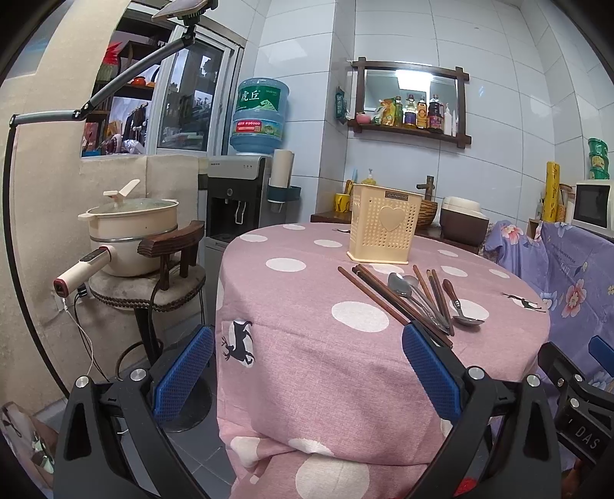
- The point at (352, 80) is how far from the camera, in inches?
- Looks like 48.1in.
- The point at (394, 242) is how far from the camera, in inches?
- Looks like 18.5in.
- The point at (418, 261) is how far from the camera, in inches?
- Looks like 20.3in.
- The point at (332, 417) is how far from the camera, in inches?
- Looks like 6.8in.
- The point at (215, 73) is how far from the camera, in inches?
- Looks like 36.3in.
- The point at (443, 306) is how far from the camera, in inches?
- Looks like 11.7in.
